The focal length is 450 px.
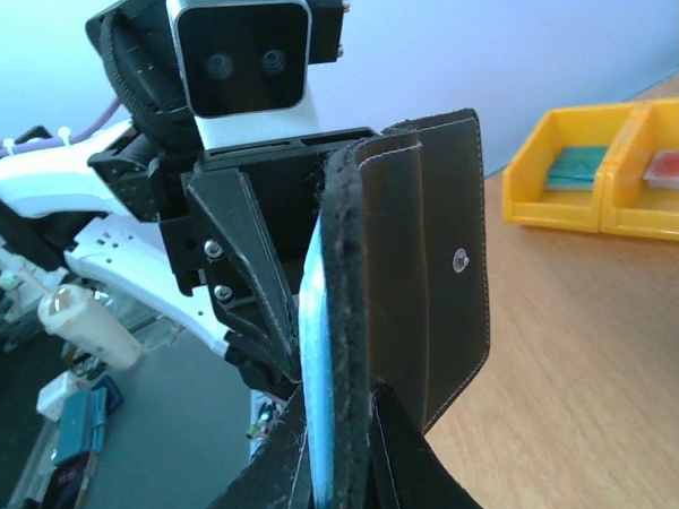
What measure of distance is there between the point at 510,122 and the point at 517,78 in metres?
0.073

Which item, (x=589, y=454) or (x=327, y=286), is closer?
(x=327, y=286)

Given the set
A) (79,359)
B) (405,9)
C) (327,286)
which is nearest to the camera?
(327,286)

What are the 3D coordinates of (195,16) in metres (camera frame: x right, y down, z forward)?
(-0.043, -0.071, 0.131)

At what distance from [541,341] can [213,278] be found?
39.7 cm

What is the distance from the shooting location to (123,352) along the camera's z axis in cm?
79.2

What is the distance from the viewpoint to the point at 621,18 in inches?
26.60

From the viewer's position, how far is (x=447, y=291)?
4.72 inches

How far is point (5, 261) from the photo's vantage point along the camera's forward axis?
119.8 centimetres

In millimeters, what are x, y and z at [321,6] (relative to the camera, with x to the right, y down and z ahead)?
(-6, -82, 145)

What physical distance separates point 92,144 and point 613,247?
0.534 metres

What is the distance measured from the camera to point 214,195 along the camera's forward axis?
152mm

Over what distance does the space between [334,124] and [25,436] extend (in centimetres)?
278.7

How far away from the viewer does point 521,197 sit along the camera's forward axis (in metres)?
0.582

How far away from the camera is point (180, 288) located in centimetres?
20.5

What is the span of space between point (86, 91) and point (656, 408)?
75.1cm

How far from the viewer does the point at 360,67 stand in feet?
2.142

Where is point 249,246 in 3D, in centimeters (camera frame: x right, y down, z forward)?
(-2.8, -0.3, 14.1)

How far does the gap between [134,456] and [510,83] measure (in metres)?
0.808

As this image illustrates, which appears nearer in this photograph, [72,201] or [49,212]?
[72,201]

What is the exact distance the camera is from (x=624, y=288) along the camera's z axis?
461mm

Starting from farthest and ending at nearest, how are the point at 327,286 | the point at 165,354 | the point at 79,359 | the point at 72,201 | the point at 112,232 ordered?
the point at 79,359, the point at 165,354, the point at 112,232, the point at 72,201, the point at 327,286

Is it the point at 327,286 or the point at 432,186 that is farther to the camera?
the point at 432,186
